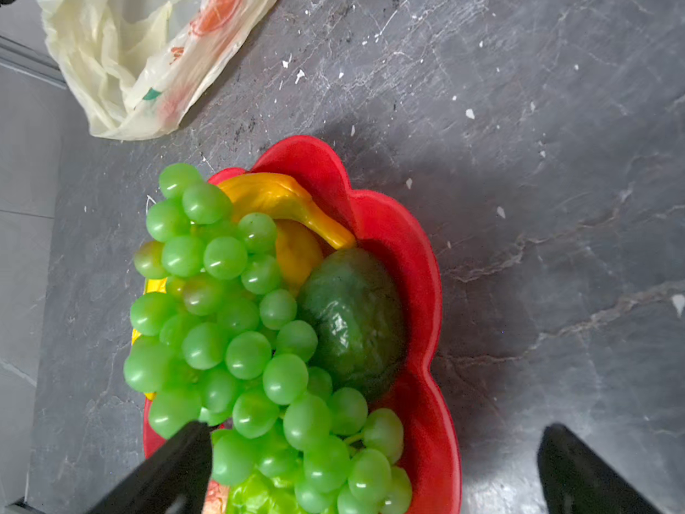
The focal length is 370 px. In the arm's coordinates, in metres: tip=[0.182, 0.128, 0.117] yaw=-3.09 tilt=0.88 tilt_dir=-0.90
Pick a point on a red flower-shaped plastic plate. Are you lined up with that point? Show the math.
Red flower-shaped plastic plate: pixel (390, 233)
Spot straight below the gripper: (499, 379)
Offset right in the picture ≈ -0.040 m
Offset up in the picture ≈ 0.067 m
Picture right, in the arm's axes = (cos(yaw), sin(yaw)) = (cos(-3.09), sin(-3.09)) = (-0.999, -0.052)
Picture up, in the arm's axes = (-sin(yaw), cos(yaw)) = (0.052, -0.999)
Move = offset right × picture right + offset up × picture up = -0.040 × (-0.999, -0.052) + 0.067 × (0.052, -0.999) = (0.043, -0.065) m
New position = tip + move = (0.182, 0.128) + (0.043, -0.065) = (0.225, 0.063) m
Length of the move = √(0.043² + (-0.065)²) = 0.078 m
Lined up (within 0.02 m)? 0.078 ≥ 0.02, so no
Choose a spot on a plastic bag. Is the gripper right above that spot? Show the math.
Plastic bag: pixel (140, 45)
Spot straight below the gripper: (499, 379)
Offset right in the picture ≈ -0.336 m
Offset up in the picture ≈ 0.290 m
Picture right, in the arm's axes = (cos(yaw), sin(yaw)) = (cos(-3.09), sin(-3.09)) = (-0.999, -0.052)
Picture up, in the arm's axes = (-sin(yaw), cos(yaw)) = (0.052, -0.999)
Move = offset right × picture right + offset up × picture up = -0.336 × (-0.999, -0.052) + 0.290 × (0.052, -0.999) = (0.351, -0.272) m
New position = tip + move = (0.182, 0.128) + (0.351, -0.272) = (0.533, -0.144) m
Length of the move = √(0.351² + (-0.272)²) = 0.444 m
Lined up (within 0.02 m)? 0.444 ≥ 0.02, so no
